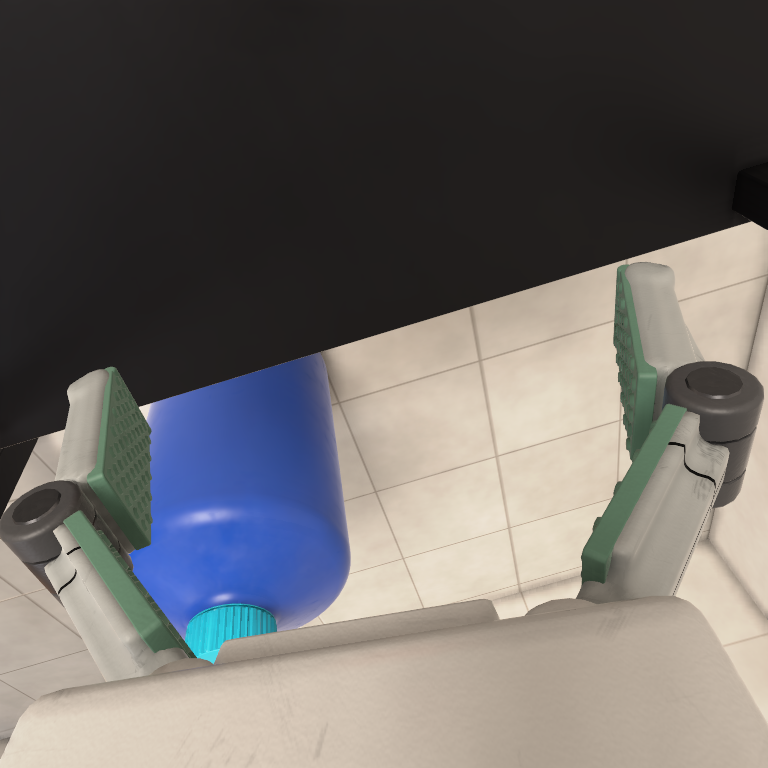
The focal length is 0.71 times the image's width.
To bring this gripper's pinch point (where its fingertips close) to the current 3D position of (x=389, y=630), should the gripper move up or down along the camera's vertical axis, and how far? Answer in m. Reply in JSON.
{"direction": "down", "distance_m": 0.038}

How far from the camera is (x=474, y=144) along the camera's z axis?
28.7 centimetres

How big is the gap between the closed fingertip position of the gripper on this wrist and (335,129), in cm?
16.4

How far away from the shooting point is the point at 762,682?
55.10 inches

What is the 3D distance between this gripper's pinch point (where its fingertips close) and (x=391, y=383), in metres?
0.97

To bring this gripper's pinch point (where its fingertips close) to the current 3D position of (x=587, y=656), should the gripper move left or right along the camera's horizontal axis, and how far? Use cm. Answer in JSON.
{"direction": "right", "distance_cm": 2.5}

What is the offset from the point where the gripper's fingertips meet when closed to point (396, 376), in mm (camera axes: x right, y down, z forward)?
(30, -6, 957)

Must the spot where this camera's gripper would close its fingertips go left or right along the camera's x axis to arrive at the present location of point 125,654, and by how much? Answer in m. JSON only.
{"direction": "left", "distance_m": 0.036}

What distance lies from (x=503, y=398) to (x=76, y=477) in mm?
1131

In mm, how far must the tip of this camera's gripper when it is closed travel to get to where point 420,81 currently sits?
174

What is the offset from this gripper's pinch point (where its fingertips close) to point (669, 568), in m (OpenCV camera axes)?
(0.047, 0.036, -0.076)

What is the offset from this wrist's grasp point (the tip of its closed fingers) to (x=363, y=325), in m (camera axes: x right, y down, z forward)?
(-0.008, -0.028, 0.187)

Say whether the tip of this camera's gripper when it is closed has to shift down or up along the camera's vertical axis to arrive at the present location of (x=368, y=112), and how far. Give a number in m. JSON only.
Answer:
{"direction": "up", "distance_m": 0.124}

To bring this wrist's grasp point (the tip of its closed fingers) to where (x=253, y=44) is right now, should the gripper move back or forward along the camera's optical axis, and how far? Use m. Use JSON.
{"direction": "forward", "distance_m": 0.087}

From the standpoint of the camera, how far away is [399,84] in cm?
26.4

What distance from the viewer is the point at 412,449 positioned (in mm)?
1253

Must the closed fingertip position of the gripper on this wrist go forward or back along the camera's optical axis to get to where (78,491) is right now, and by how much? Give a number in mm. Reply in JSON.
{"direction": "back", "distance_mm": 46}

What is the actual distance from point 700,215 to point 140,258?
0.33 metres

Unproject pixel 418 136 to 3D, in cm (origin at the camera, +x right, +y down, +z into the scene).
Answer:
(1.8, -12.6, 28.0)

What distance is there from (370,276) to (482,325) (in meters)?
0.77
